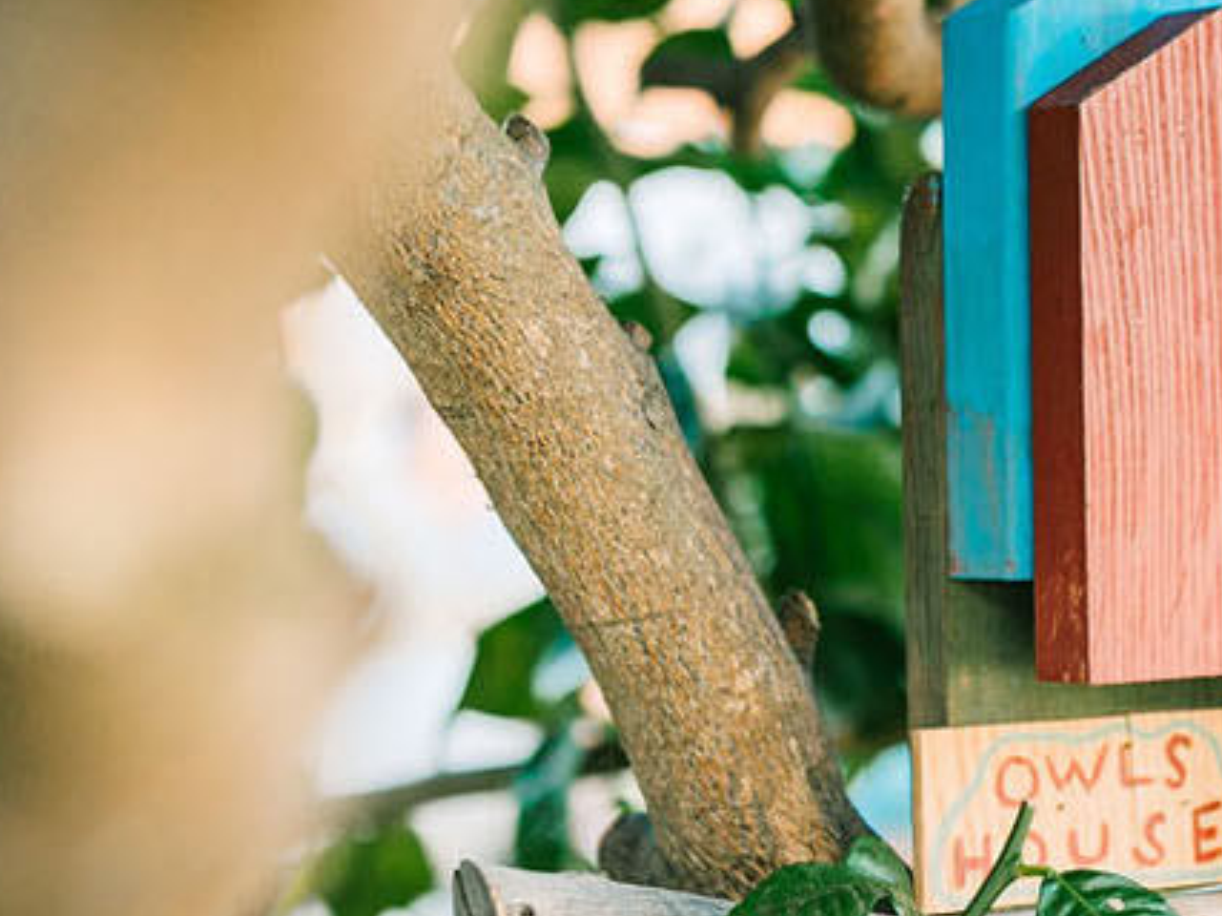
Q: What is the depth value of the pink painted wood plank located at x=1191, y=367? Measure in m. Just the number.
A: 0.922
